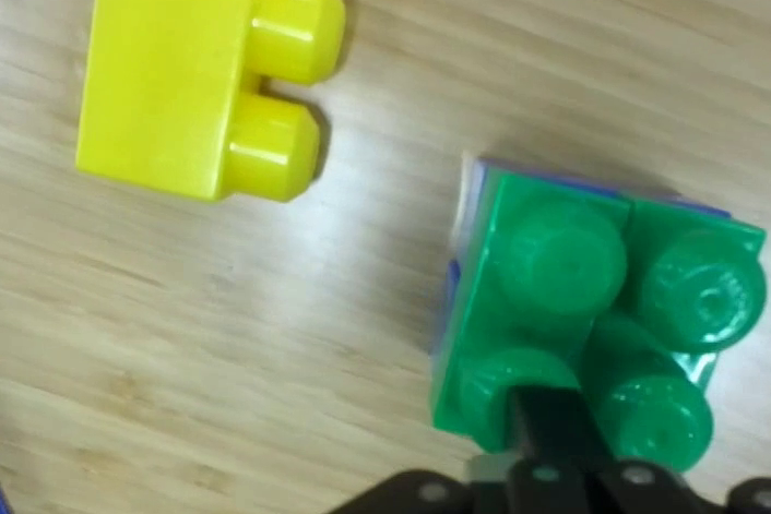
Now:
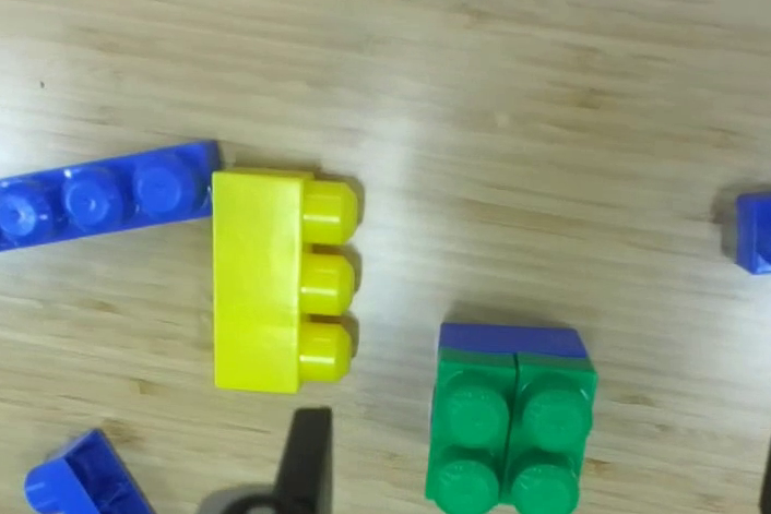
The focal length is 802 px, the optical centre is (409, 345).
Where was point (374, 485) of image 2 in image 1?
[311, 394]
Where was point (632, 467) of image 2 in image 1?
hidden
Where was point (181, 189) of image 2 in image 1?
out of view
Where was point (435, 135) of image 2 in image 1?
out of view
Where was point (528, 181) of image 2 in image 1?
out of view
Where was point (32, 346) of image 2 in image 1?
out of view
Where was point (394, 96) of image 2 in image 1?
out of view
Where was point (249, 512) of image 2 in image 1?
on the gripper
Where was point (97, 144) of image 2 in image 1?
out of view
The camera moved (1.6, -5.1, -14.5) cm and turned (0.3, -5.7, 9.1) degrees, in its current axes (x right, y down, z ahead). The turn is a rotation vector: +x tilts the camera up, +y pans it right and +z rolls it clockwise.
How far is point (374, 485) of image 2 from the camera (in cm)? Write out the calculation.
Match in image 1: (311, 394)
Lens distortion: small
Corrected for the turn = (311, 394) rotated by (-0.3, 5.7, -9.1) degrees = (400, 406)
Disparity in y = 406 - 485 = -79 px
Pixels from centre = 406 - 345 = 61 px
Depth = (focal length * move down - pixels from centre * move ahead) / disparity = (802 * (-5.1) - 61 * (-14.5)) / (-79) = (-4090.2 - (-884.5)) / (-79) = -3205.7 / (-79) = 40.6 cm
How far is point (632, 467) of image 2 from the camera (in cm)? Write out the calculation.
Match in image 1: hidden, so can't triangulate
Estimated depth: about 39.6 cm
